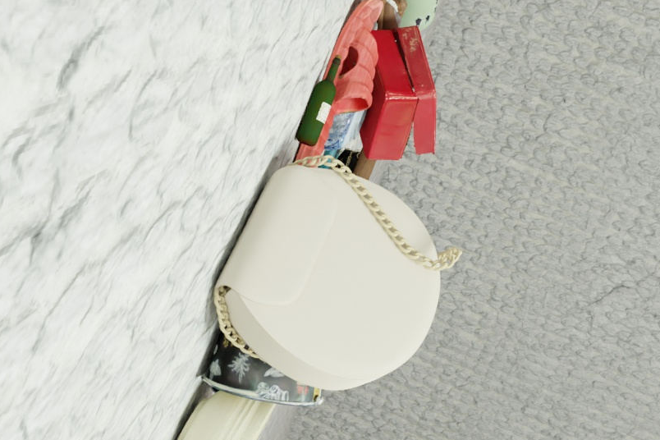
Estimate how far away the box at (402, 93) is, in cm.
106.0
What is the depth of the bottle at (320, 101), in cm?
84.5
